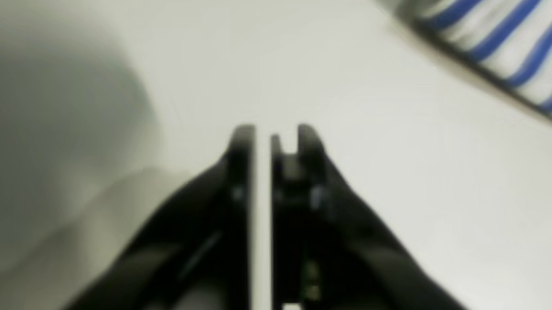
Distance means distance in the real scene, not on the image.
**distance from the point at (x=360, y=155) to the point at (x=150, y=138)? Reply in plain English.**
The estimated distance from the point at (x=150, y=138) to the point at (x=360, y=155) is 0.070 m.

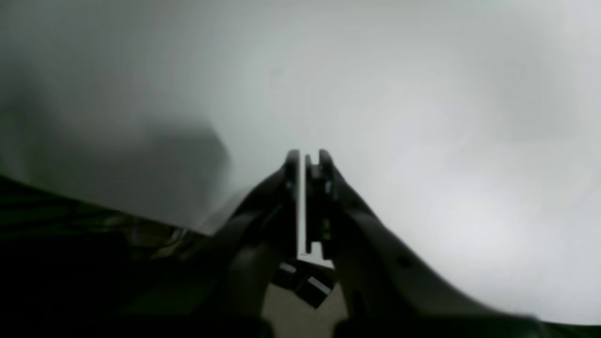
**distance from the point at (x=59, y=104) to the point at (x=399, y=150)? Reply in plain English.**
The estimated distance from the point at (x=399, y=150) to the point at (x=59, y=104) is 0.255 m.

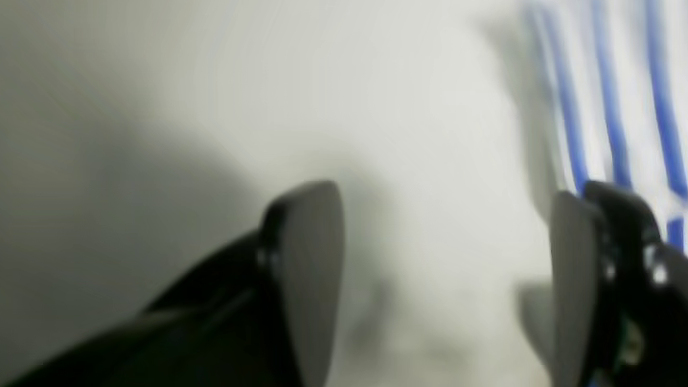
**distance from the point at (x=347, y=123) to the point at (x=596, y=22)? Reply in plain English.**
The estimated distance from the point at (x=596, y=22) to the point at (x=347, y=123) is 0.112 m.

